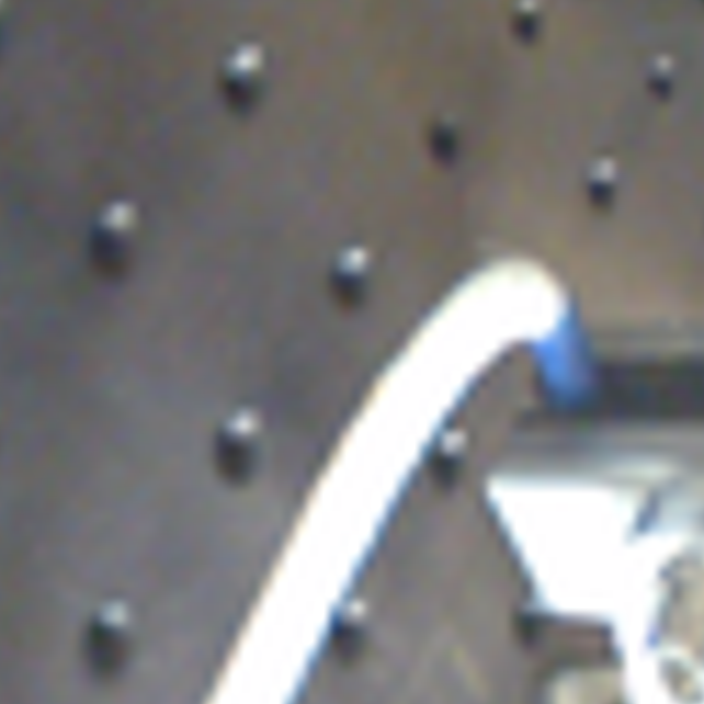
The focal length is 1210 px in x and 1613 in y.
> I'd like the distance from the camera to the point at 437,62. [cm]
The camera is 16.4 centimeters from the point at 437,62.
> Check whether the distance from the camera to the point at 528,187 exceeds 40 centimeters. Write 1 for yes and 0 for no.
0
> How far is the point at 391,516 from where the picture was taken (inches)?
It's 6.1 inches away.
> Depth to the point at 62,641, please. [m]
0.124 meters from the camera.
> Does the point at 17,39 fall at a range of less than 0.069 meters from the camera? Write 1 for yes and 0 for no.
0
